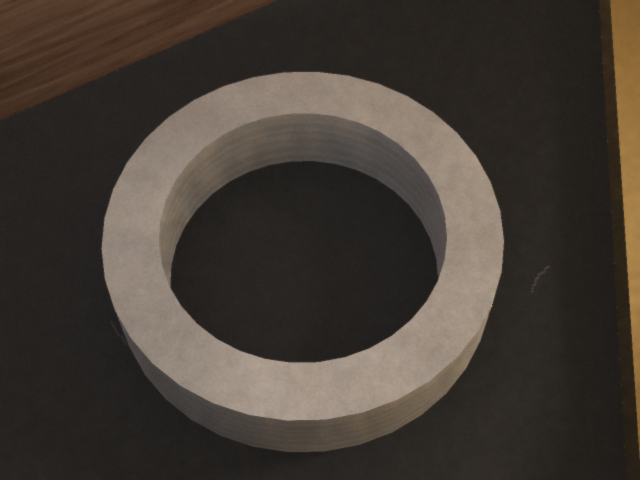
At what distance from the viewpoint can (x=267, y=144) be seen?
30.3 centimetres

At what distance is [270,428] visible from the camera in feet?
0.834

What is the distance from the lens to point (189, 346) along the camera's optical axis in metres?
0.257

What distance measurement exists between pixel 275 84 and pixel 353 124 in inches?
1.01

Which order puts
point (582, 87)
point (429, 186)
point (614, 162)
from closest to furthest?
point (429, 186)
point (614, 162)
point (582, 87)

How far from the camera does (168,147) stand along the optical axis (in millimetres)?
286

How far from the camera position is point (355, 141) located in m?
0.299

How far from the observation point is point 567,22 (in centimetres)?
34.0

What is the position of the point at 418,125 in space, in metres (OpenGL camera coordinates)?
(0.028, 0.032, -0.290)

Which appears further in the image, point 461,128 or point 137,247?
point 461,128

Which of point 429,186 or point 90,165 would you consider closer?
point 429,186

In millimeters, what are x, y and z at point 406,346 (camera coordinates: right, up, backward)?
(21, -26, -257)

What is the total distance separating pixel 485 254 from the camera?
0.270 metres

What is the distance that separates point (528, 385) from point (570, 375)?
1.2cm

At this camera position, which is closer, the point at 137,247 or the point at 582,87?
the point at 137,247

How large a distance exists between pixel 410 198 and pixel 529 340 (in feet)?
0.175

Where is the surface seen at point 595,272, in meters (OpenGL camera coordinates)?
(0.078, -0.009, -0.294)

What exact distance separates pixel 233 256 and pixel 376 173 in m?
0.049

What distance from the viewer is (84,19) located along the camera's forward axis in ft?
2.300

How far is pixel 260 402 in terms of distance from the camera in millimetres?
250

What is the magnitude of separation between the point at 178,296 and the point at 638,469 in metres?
0.130

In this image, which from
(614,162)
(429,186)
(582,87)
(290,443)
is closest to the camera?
(290,443)

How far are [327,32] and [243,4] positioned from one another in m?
0.453
